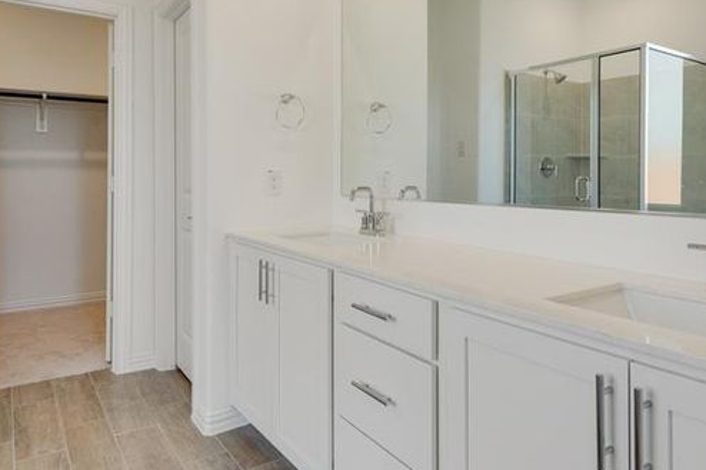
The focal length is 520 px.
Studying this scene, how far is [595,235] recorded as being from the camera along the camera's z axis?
1567 millimetres

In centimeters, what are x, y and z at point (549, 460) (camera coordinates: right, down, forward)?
(38, 43, 110)

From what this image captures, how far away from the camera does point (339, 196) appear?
8.66ft

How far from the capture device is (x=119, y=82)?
2.86 m

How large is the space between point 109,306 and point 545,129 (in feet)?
8.47

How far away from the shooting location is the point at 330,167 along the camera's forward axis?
8.72 feet

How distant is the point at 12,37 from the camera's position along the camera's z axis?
3712 mm

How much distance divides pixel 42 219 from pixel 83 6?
6.85 ft

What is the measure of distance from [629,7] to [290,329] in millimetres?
1499

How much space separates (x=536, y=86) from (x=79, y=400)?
8.50 feet

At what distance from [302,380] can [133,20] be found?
2308 millimetres

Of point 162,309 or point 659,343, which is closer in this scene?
point 659,343

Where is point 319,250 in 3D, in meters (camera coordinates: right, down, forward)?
(-0.12, 0.04, 1.82)

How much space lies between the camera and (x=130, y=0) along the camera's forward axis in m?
2.85

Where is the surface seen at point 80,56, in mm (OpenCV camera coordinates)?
(-2229, -1468, 3982)

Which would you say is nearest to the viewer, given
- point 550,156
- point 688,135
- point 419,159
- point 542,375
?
point 542,375

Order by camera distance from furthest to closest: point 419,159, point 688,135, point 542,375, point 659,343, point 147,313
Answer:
point 147,313, point 419,159, point 688,135, point 542,375, point 659,343

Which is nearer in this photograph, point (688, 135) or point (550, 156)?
point (688, 135)

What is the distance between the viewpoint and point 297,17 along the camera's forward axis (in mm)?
2448

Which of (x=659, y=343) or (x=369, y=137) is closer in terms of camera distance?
(x=659, y=343)

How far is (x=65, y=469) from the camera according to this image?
2.12 m

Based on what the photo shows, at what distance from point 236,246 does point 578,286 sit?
1.44 m

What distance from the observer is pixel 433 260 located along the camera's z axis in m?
1.65
